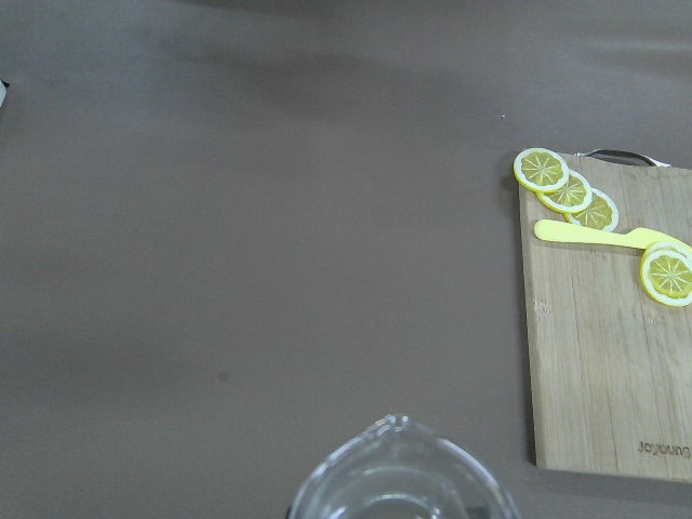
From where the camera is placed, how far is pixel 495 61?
0.631 metres

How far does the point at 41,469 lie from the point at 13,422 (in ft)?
0.157

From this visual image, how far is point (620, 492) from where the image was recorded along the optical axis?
42.9cm

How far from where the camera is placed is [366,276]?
49.4 centimetres

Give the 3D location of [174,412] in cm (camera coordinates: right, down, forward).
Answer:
(-14.7, 13.2, 42.6)

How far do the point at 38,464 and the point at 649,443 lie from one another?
20.12 inches

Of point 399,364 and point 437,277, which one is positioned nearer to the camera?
point 399,364

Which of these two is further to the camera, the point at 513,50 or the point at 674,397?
the point at 513,50

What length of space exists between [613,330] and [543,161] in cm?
19.0

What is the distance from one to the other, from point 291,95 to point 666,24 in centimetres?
53.5

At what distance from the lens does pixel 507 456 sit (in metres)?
0.434

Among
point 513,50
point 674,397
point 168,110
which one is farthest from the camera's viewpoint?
point 513,50

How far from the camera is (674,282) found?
490 millimetres

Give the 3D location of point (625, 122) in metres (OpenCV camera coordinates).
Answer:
(0.338, -0.164, 0.606)

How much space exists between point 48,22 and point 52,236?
0.293 metres

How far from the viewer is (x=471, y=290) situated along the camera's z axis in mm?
497

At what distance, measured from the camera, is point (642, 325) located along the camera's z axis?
1.567 ft

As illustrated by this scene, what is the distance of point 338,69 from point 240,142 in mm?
156

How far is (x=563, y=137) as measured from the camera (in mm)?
588

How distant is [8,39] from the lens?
22.77 inches

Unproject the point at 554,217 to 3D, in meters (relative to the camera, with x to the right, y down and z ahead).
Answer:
(0.214, -0.042, 0.518)

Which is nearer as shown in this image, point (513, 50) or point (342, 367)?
point (342, 367)

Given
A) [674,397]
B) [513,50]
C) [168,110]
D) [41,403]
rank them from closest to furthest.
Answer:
[41,403]
[674,397]
[168,110]
[513,50]
